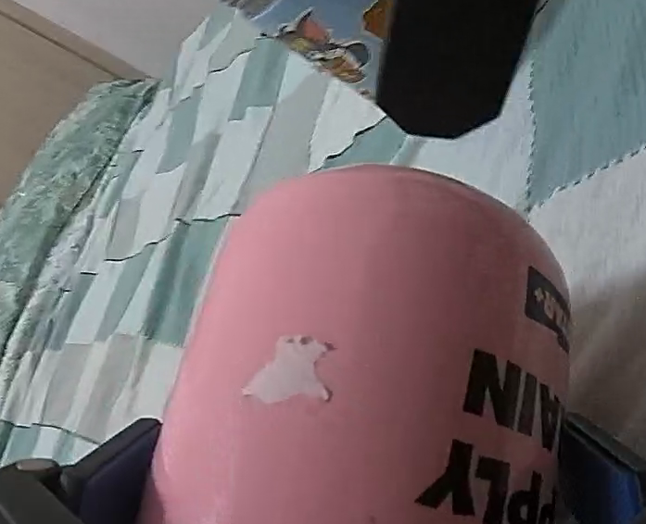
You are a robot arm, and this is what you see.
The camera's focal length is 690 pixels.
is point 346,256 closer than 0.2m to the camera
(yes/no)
Yes
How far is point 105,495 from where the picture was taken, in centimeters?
Roughly 11.4cm from the viewpoint.
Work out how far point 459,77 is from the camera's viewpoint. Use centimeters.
8.6cm or so.
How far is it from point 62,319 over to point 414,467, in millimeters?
Just about 825mm.
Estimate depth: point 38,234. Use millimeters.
Somewhere near 980mm.
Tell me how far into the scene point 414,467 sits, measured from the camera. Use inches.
Estimated at 3.7in.
